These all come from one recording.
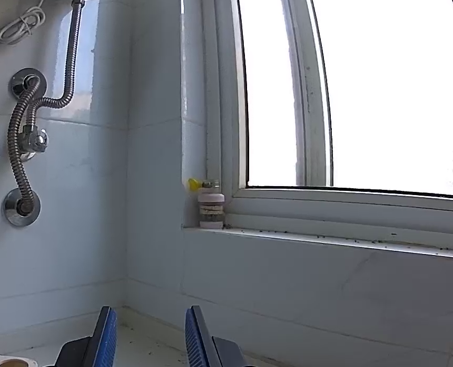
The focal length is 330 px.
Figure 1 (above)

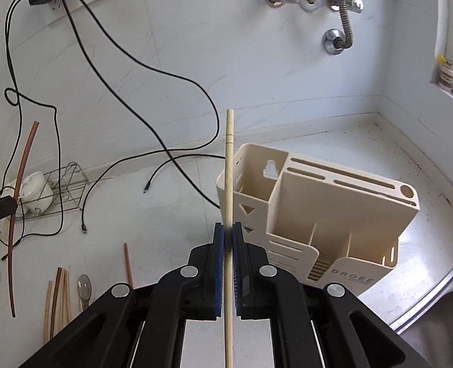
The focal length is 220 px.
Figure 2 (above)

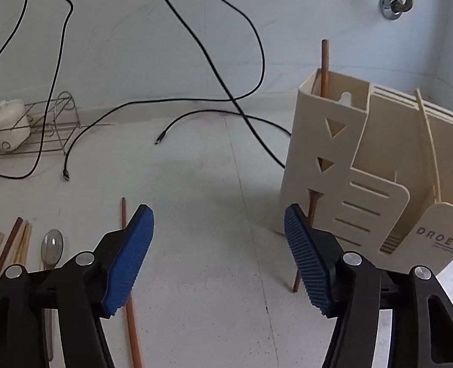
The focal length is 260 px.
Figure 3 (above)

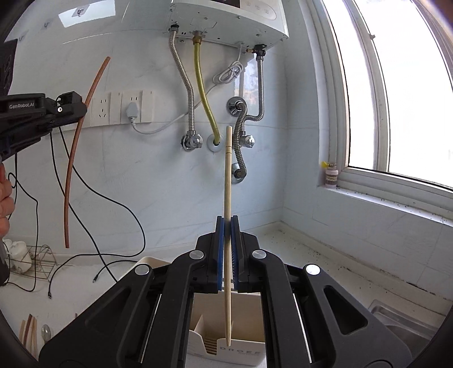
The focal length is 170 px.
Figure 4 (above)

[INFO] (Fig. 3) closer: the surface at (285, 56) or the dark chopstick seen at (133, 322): the dark chopstick seen at (133, 322)
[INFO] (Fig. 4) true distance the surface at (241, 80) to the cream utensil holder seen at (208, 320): 60.3 cm
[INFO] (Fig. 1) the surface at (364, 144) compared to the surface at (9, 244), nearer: the surface at (9, 244)
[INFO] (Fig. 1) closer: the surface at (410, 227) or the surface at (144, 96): the surface at (410, 227)
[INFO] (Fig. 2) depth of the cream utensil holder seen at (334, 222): 22.3 cm
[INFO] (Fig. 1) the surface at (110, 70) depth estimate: 59.4 cm
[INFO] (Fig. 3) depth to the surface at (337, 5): 36.4 cm
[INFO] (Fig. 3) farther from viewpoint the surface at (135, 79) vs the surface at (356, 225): the surface at (135, 79)
